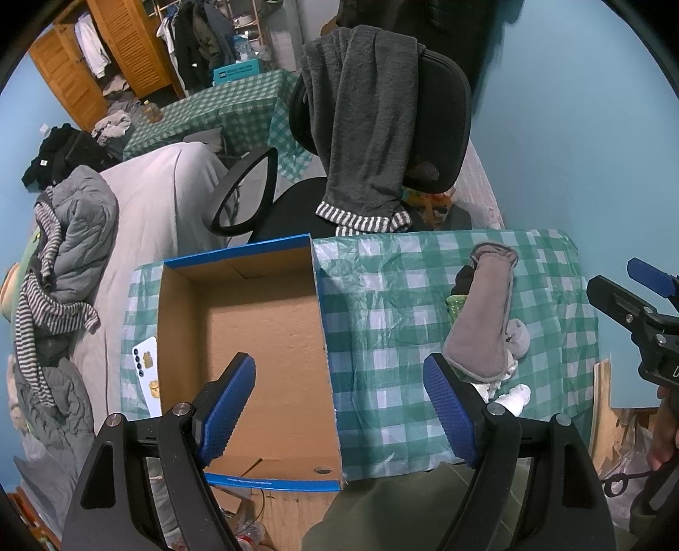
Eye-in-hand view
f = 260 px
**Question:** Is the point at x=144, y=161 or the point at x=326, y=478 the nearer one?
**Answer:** point at x=326, y=478

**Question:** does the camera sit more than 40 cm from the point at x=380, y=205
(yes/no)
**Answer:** Yes

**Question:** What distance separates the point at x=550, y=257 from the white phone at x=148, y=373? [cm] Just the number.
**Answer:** 81.7

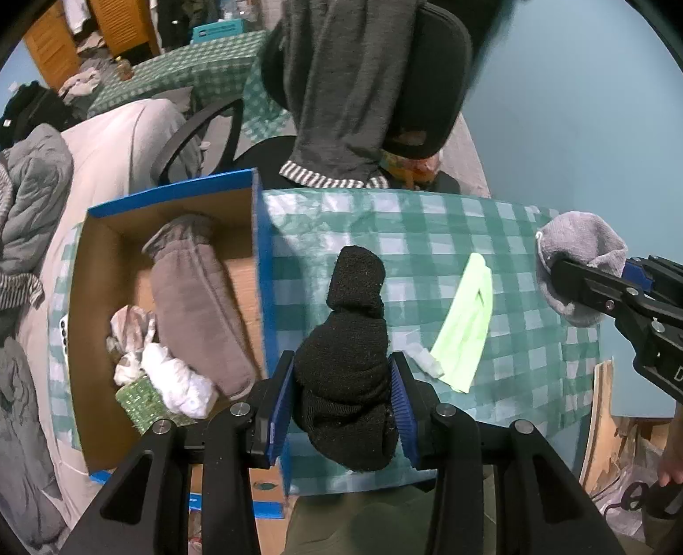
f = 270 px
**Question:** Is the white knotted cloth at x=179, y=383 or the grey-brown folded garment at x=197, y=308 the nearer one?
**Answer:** white knotted cloth

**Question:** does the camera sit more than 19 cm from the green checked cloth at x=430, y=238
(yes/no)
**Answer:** Yes

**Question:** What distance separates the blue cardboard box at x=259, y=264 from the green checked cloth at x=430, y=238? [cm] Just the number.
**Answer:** 23.5

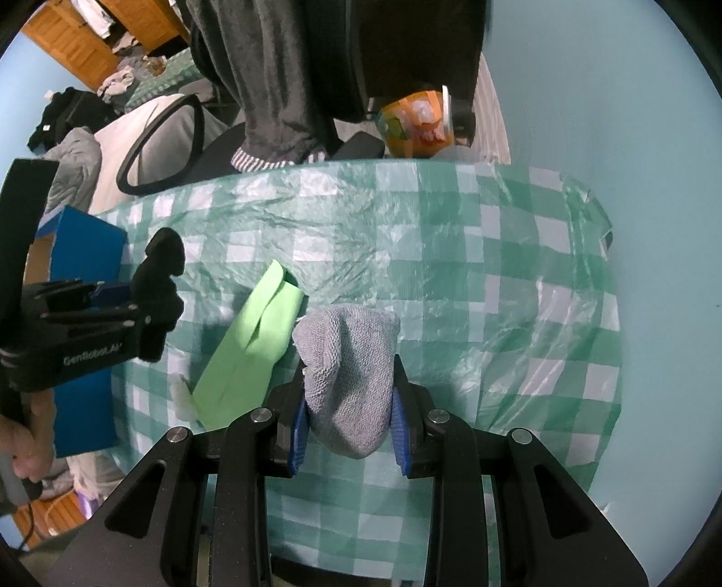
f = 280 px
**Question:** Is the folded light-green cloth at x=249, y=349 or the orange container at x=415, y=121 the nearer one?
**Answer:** folded light-green cloth

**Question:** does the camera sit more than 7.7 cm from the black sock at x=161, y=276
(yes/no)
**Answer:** Yes

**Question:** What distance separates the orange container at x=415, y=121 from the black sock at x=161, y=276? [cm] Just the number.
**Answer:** 72.7

